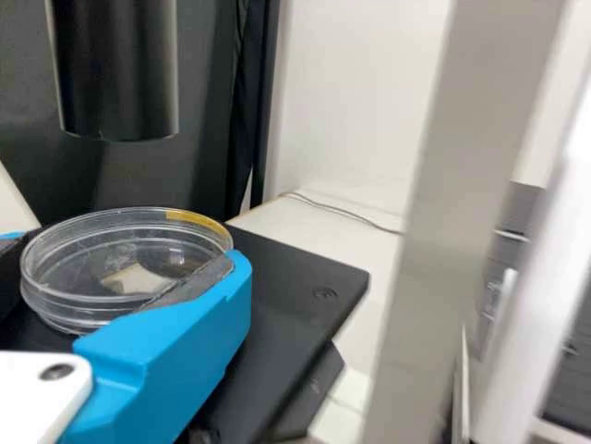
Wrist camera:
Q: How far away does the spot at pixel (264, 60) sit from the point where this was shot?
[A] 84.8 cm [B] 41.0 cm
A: A
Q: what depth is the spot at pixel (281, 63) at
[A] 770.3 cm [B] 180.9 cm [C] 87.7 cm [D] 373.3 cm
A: C
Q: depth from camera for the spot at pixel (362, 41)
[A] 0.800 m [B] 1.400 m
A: A
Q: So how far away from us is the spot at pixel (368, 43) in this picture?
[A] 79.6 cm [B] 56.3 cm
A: A
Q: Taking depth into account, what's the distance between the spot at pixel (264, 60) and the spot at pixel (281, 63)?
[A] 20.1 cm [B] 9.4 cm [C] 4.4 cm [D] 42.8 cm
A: C
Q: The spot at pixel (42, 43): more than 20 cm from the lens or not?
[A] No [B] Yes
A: B
